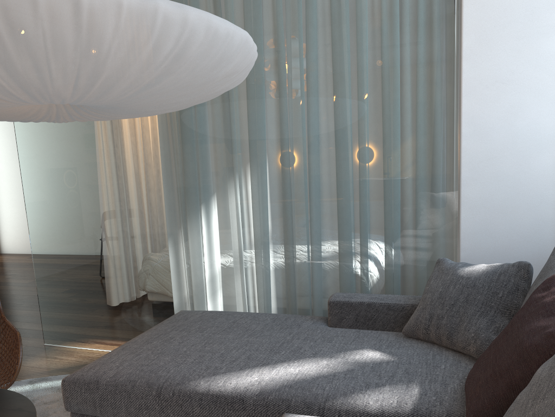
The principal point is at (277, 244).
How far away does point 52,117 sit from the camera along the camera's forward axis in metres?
1.90

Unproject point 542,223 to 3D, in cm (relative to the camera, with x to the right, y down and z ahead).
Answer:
(128, -10, 231)

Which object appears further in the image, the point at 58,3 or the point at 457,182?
the point at 457,182

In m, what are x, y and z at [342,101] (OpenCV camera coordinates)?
(0.34, -0.75, 2.52)

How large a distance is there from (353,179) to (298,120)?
0.44 m

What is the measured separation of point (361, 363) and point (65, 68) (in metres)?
1.41

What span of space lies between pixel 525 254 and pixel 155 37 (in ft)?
6.52

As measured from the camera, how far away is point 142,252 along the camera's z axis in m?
3.11

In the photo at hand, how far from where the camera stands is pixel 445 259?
2.22 meters

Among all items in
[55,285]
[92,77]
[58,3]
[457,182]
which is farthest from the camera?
[55,285]

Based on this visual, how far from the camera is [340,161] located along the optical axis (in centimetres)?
258

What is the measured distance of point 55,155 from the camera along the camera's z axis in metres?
3.22

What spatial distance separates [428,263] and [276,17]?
1.53m

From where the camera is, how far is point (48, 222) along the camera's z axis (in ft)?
10.9

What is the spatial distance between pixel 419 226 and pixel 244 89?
4.01ft

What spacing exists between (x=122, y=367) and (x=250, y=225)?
1152mm

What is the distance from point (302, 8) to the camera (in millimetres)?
2510

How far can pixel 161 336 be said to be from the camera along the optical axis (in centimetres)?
232

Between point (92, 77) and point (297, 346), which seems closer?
point (92, 77)

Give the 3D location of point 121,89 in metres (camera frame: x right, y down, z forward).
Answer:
(-0.47, -0.46, 1.43)

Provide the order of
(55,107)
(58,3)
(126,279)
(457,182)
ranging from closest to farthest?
(58,3) → (55,107) → (457,182) → (126,279)

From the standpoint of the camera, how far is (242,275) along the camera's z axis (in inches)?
114

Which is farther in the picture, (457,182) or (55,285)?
(55,285)
